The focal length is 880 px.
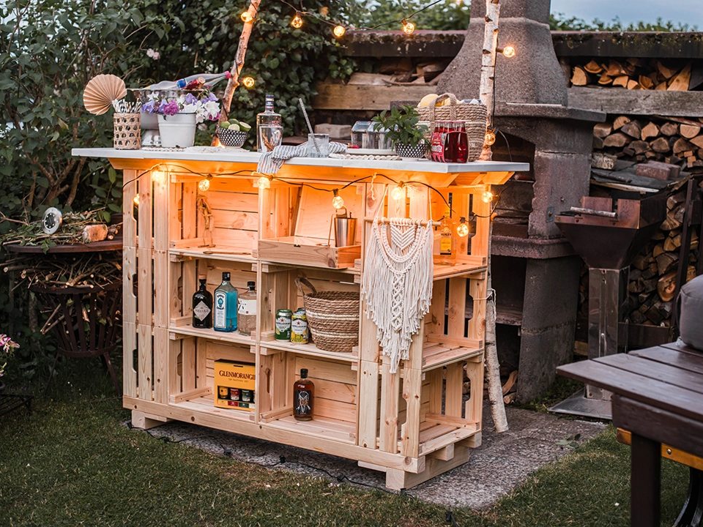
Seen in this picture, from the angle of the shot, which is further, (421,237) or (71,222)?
(71,222)

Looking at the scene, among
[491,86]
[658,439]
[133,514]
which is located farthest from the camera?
[491,86]

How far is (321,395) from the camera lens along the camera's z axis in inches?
175

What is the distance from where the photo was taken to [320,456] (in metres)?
4.39

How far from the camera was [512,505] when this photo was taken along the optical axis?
12.4ft

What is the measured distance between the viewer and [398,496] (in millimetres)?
3844

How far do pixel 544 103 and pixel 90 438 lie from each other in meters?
3.12

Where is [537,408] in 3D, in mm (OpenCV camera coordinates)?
(1100, 858, 5190)

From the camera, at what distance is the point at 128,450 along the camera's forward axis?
434 centimetres

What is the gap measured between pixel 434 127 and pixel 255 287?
4.16ft

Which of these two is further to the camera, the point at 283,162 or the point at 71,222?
the point at 71,222

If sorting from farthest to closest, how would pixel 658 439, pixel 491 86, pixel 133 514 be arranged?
pixel 491 86 > pixel 133 514 > pixel 658 439

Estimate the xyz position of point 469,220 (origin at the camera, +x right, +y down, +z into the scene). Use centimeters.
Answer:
(59, -21, 442)

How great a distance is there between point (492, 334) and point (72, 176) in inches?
120

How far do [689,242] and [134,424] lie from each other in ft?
11.0

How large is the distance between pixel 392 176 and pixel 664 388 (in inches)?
67.5

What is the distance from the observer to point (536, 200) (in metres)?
5.10

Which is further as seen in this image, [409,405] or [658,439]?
[409,405]

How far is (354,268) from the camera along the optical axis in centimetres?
398

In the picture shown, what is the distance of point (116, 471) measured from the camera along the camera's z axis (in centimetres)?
408

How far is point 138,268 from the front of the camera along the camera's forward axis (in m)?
4.70

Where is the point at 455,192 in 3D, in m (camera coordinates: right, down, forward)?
(0.50, -0.34, 4.27)

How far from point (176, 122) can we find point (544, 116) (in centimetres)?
202
